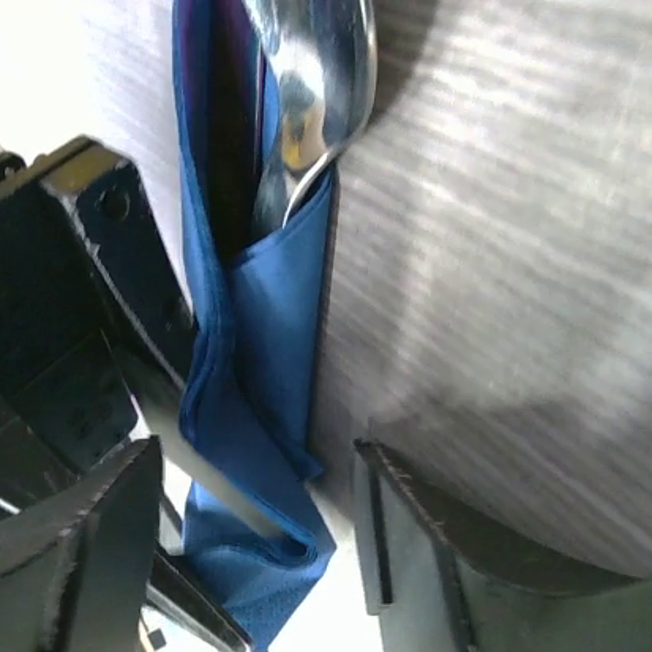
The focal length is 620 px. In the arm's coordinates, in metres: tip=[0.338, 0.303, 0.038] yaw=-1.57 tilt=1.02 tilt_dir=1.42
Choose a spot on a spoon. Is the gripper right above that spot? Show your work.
Spoon: pixel (316, 87)
Where the gripper would land: (338, 414)
Gap right in the image ≈ -0.004 m
Gap up in the image ≈ 0.080 m
Image right, in the arm's axes = (cos(yaw), sin(yaw)) = (cos(-1.57), sin(-1.57)) = (0.001, -1.000)
Image up, in the arm's axes = (-sin(yaw), cos(yaw)) = (1.000, 0.001)
Move = gap right * image right + gap up * image up = -0.004 * (0.001, -1.000) + 0.080 * (1.000, 0.001) = (0.080, 0.004) m
Target = tip + move = (0.338, 0.303) + (0.080, 0.004) = (0.418, 0.307) m
Distance to move = sqrt(0.080^2 + 0.004^2) = 0.080 m
Lined up (within 0.02 m)? 0.080 >= 0.02, so no
